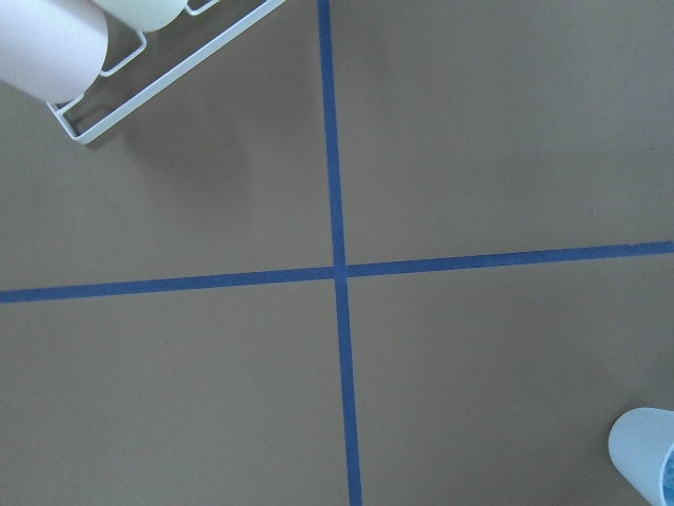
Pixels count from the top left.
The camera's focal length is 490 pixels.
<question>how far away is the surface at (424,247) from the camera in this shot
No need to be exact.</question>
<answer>Approximately 0.39 meters.</answer>
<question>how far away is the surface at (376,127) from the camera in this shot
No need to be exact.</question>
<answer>Approximately 0.40 meters.</answer>
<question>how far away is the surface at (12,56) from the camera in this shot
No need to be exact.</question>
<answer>Approximately 0.28 meters.</answer>
